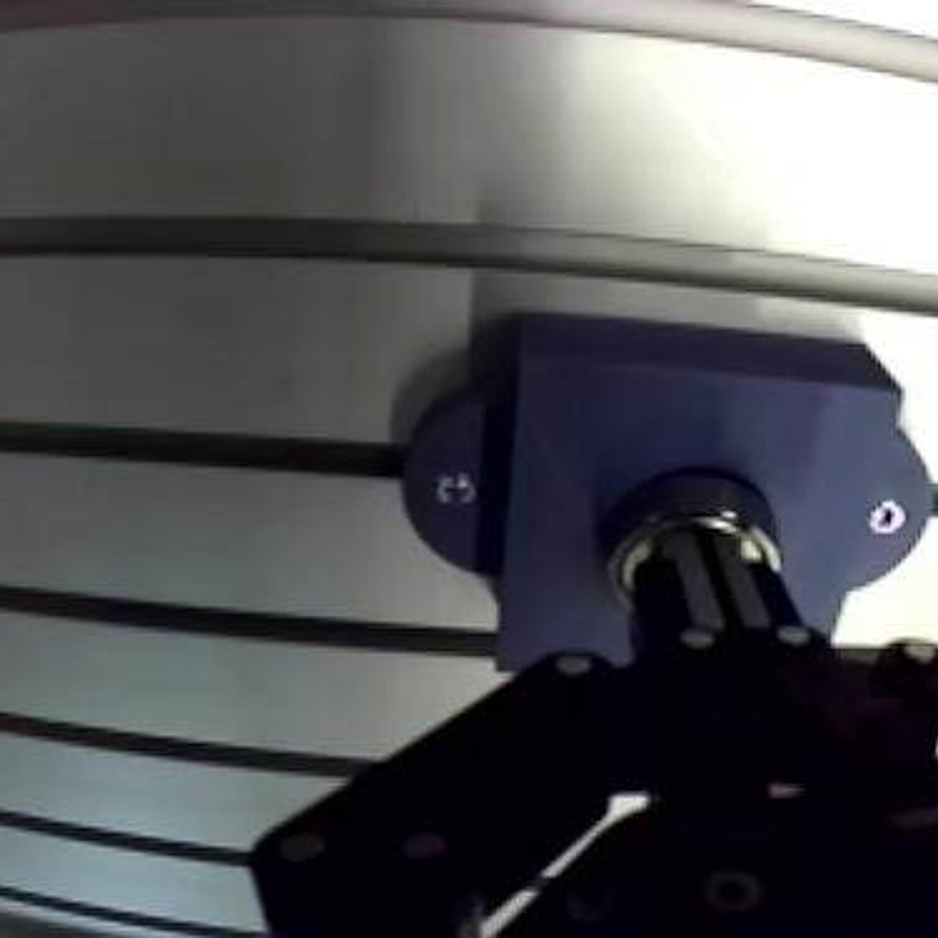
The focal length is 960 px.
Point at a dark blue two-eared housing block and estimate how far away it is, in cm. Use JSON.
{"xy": [577, 450], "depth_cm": 18.3}
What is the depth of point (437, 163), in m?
0.18
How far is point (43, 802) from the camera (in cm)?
27.2
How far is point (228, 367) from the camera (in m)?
0.20
